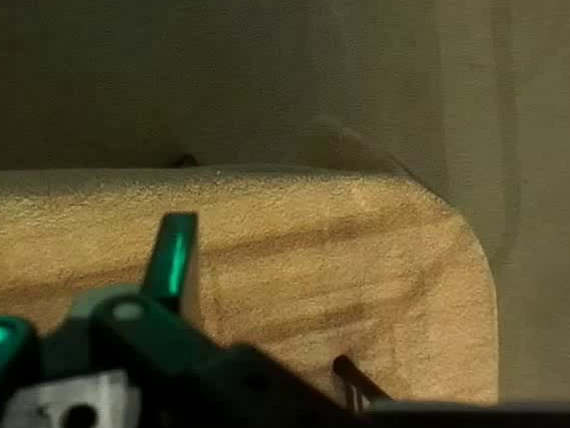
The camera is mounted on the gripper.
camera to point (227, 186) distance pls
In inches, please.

Depth: 23.3 in.

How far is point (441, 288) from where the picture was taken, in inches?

26.1 in from the camera.

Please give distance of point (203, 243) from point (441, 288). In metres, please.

About 0.221 m apart.

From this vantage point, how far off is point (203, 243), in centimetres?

58.8 cm from the camera.

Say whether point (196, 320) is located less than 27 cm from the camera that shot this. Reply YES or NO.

NO

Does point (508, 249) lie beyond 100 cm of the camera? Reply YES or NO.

YES

